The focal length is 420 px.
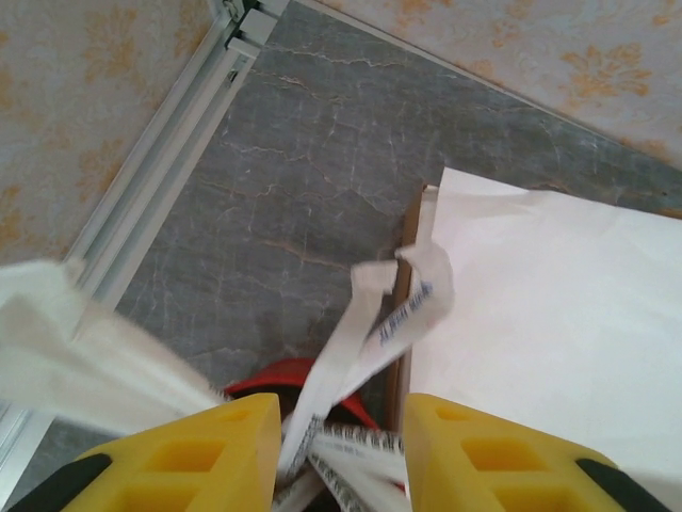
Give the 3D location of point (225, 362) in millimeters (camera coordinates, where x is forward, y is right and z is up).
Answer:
(279, -74, -70)

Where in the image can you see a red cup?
[285,373]

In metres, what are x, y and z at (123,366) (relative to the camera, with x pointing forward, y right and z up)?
(0.112, -0.057, -0.029)

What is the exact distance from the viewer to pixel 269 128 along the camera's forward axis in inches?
12.14

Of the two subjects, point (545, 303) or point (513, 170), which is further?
point (513, 170)

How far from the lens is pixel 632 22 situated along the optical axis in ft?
0.786

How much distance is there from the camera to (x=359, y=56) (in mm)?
317

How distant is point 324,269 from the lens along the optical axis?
0.290 meters

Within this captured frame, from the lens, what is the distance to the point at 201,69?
1.123 ft

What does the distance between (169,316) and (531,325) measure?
22.6cm

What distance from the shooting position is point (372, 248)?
0.293 metres

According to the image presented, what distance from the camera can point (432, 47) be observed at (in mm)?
331

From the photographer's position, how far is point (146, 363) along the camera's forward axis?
0.119 metres

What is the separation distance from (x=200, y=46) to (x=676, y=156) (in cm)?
38.5

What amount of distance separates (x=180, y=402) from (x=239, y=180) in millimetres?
198

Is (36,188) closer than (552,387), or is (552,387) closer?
(552,387)

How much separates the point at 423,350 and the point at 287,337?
0.100 m

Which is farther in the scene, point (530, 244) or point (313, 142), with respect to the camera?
point (313, 142)
